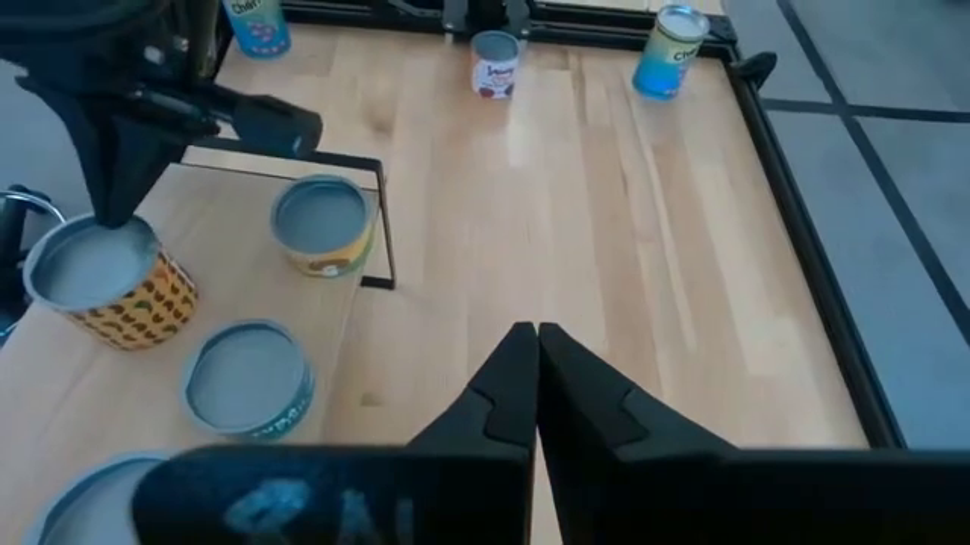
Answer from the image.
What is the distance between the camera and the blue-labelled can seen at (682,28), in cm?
61.9
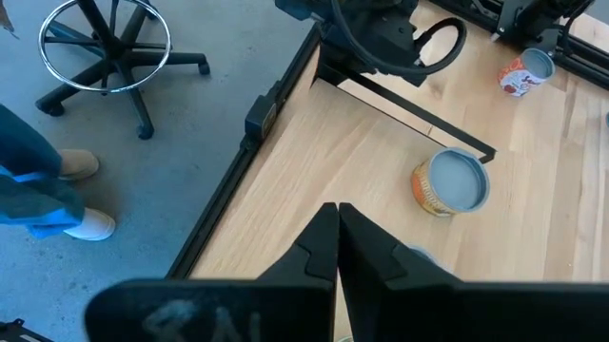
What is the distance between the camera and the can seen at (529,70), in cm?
53.3
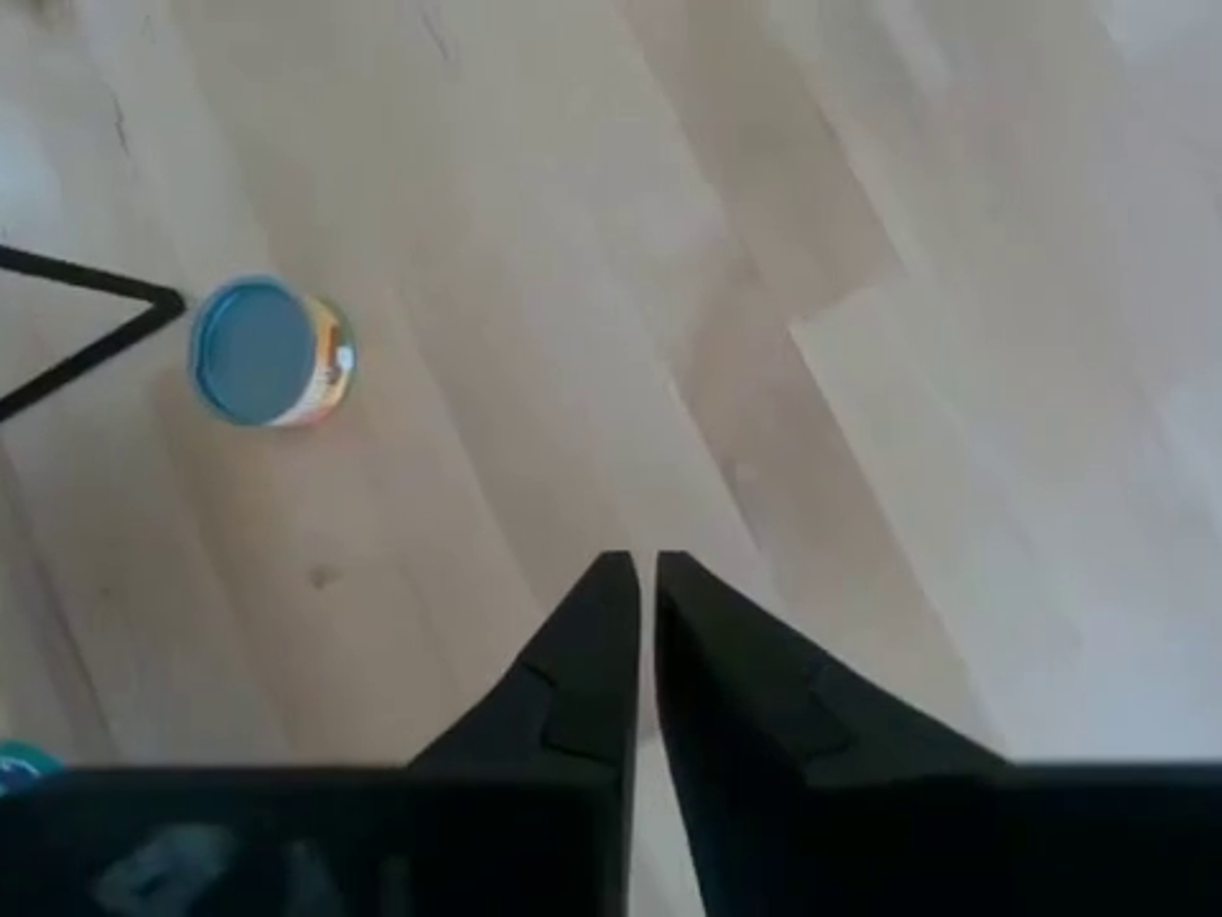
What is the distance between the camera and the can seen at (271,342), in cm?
35.5
